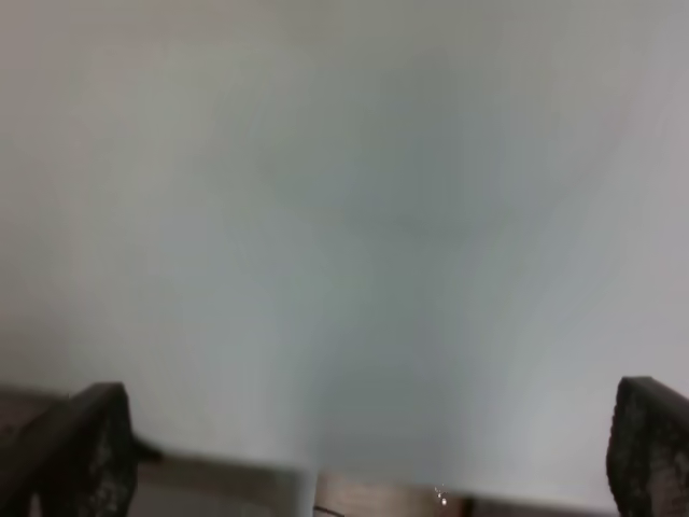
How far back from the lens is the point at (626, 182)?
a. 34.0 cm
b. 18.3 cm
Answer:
a.
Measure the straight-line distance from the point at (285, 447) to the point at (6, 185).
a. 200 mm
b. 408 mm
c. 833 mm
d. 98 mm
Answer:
a.
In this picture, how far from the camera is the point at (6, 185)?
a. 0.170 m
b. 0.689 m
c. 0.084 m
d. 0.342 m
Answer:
d.
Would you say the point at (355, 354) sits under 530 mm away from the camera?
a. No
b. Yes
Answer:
b.
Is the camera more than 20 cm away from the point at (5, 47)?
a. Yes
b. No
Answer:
a.
